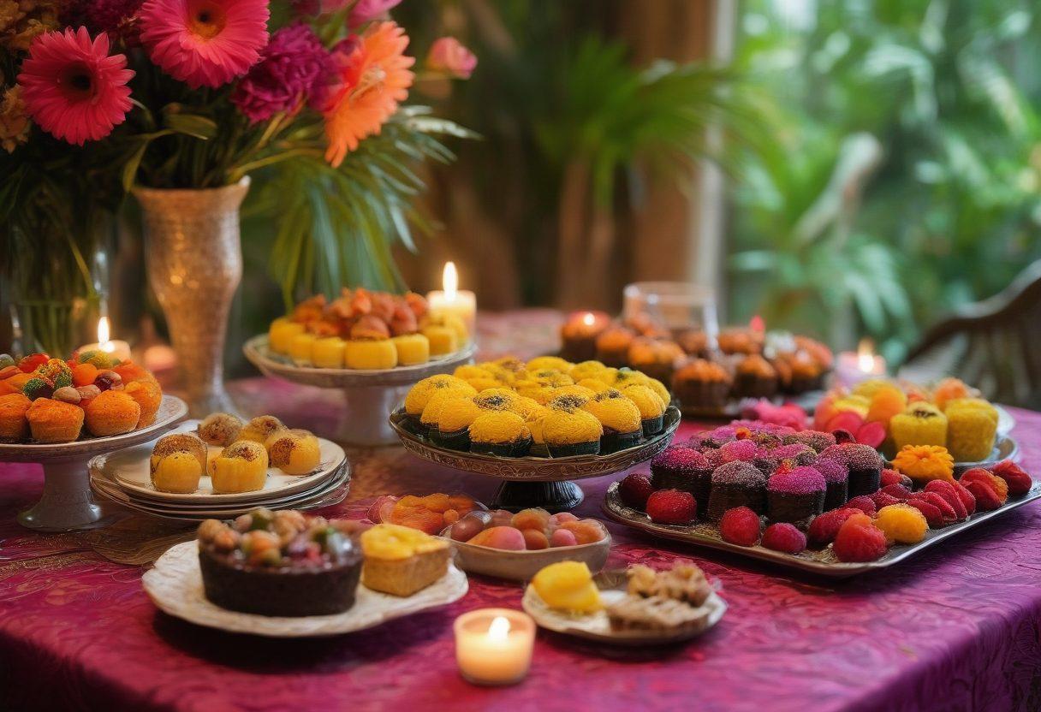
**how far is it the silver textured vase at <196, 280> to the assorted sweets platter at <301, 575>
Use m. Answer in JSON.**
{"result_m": 0.56}

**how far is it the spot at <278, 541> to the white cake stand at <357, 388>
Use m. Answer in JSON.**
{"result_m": 0.46}

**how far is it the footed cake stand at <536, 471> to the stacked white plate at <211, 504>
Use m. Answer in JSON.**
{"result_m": 0.27}

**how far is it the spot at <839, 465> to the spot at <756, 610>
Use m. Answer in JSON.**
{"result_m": 0.18}

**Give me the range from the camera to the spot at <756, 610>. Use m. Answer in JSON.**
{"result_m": 1.30}

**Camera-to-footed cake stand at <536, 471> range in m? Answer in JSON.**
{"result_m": 1.41}

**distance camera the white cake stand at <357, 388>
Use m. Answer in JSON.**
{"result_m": 1.68}

